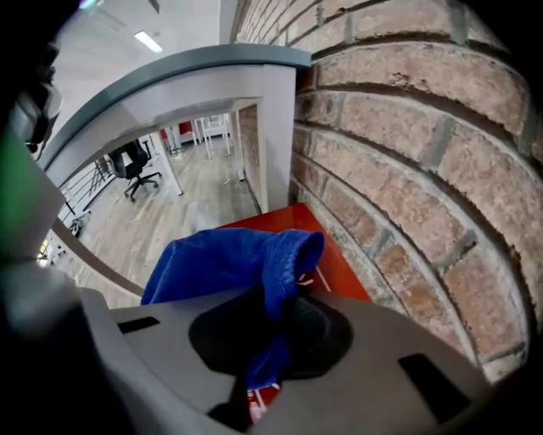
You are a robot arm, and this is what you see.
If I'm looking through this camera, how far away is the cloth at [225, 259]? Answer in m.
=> The cloth at [225, 259] sits about 0.112 metres away.
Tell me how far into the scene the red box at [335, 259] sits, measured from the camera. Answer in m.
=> I'd estimate 0.121 metres.
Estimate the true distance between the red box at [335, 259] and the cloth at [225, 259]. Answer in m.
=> I get 0.108 metres.
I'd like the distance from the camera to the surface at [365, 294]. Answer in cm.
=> 9.3 centimetres.
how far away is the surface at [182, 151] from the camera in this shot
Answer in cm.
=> 282.2 centimetres or so.
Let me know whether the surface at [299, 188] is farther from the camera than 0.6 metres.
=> No
